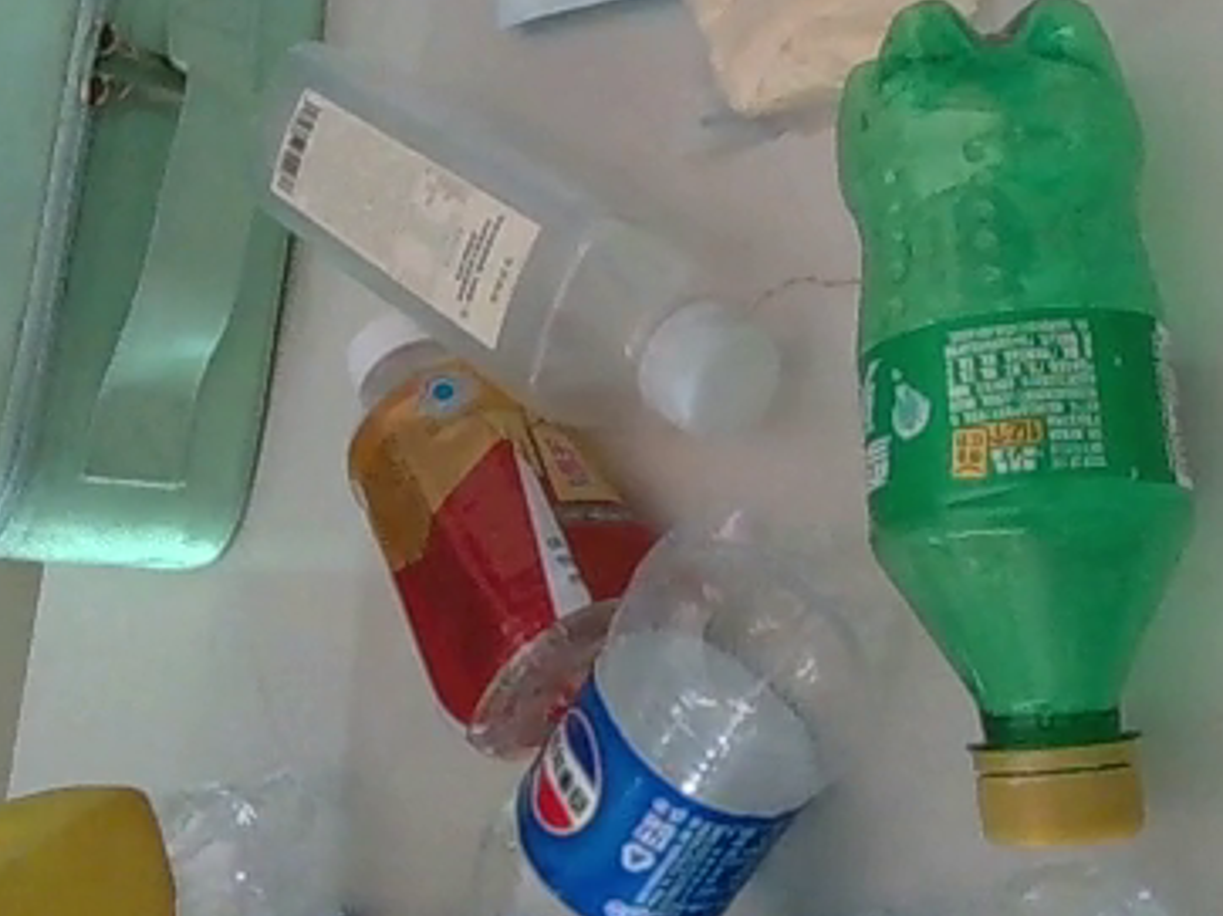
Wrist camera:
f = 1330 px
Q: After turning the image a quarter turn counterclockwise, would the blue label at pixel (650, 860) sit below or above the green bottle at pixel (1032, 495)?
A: Below.
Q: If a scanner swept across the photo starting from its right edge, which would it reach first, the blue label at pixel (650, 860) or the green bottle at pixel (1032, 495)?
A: The green bottle.
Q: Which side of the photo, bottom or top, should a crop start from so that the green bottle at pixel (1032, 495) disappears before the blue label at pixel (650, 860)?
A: Top.
